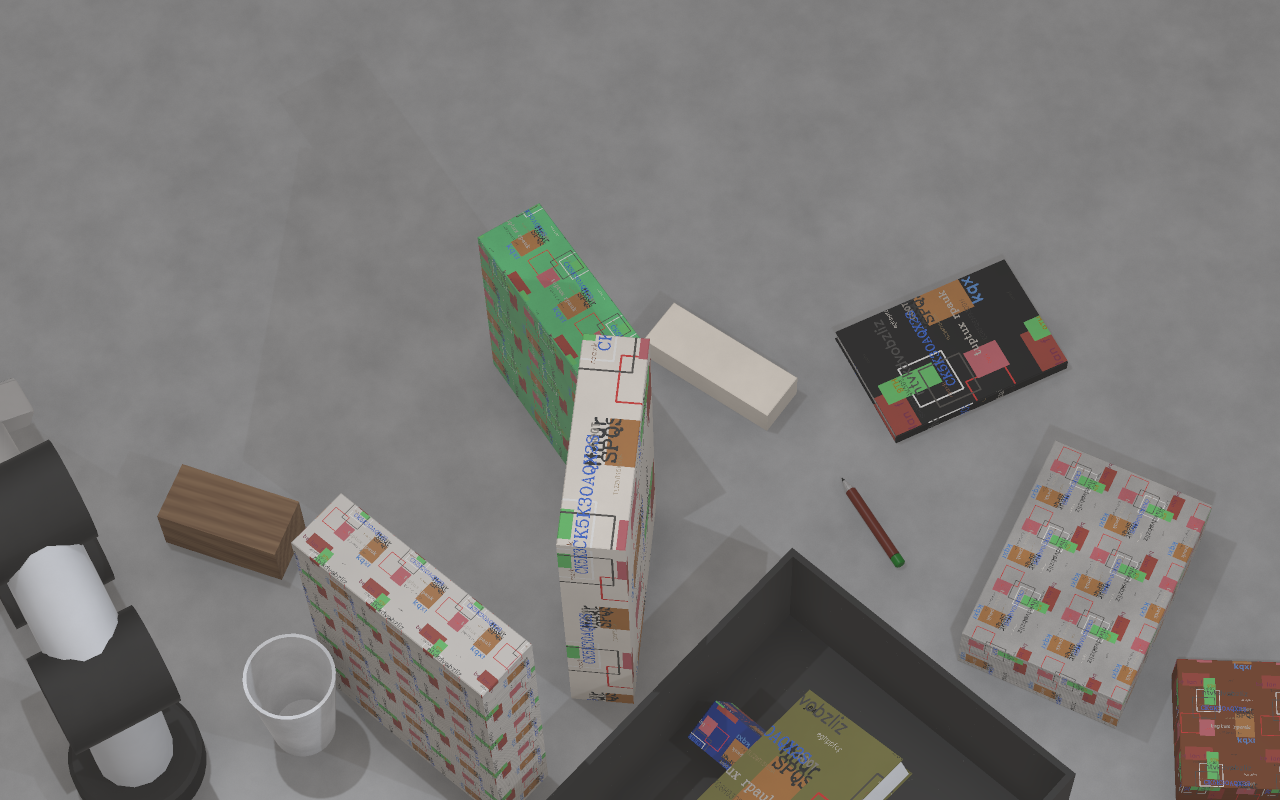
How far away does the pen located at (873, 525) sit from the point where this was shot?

~274cm

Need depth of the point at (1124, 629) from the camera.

~264cm

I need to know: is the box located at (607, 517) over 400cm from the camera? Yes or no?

no

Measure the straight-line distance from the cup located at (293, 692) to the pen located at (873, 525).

~52cm

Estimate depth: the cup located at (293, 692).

~267cm

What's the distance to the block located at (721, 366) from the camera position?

~280cm

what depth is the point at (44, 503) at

~243cm

